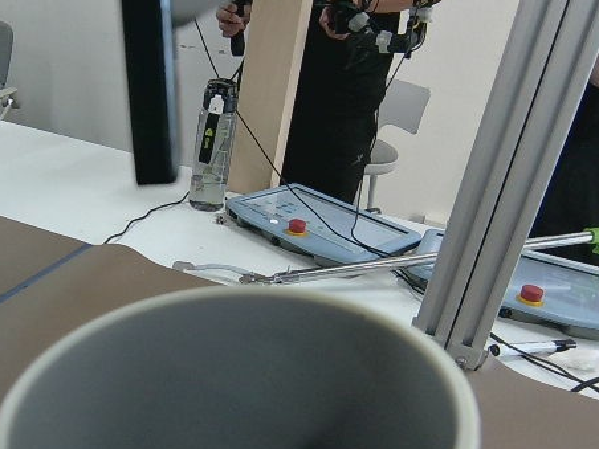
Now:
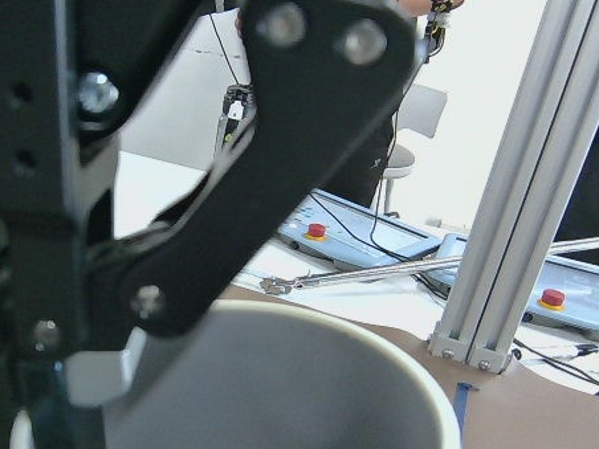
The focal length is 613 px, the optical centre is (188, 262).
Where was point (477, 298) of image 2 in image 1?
[454, 292]
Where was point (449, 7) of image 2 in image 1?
[431, 1]
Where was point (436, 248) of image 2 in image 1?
[417, 244]
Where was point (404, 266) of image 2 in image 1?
[385, 262]
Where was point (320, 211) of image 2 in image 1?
[301, 207]
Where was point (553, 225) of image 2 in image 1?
[530, 215]
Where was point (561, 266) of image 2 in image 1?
[539, 262]
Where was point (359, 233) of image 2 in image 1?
[340, 229]
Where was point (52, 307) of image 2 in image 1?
moved
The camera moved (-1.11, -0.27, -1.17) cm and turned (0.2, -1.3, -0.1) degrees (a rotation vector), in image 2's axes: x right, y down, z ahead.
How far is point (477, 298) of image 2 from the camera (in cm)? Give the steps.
Match in image 1: (454, 292)
Lens distortion: small
Without the rotation = (454, 292) rotated by (-0.2, 1.3, 0.1) degrees = (471, 295)
Parallax in x = 471 - 477 = -6 px, too small to triangulate
Depth by eye: about 54.5 cm
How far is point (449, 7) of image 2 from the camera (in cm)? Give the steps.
Match in image 1: (431, 1)
Lens distortion: small
Without the rotation = (431, 1) rotated by (-0.2, 1.3, 0.1) degrees = (447, 2)
Parallax in y = 2 - 7 = -5 px, too small to triangulate
Depth by eye: about 118.3 cm
